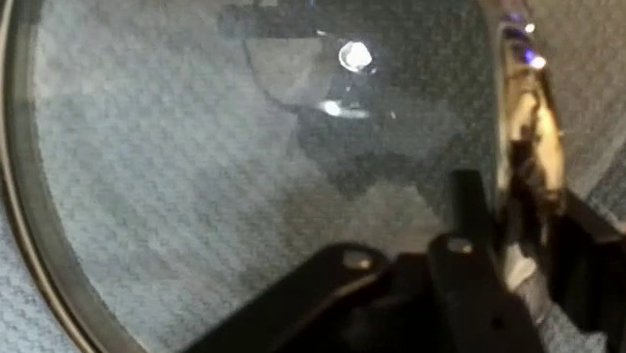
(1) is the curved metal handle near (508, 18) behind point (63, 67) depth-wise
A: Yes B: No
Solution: B
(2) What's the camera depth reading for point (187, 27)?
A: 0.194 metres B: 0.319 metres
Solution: A
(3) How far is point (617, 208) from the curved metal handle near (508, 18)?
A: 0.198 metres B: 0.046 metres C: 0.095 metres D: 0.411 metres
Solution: C
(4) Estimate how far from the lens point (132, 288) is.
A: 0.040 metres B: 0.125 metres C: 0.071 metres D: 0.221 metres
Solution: D
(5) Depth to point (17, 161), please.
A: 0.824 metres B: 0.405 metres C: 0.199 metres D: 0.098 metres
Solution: C
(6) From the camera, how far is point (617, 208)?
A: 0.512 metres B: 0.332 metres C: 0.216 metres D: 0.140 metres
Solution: C
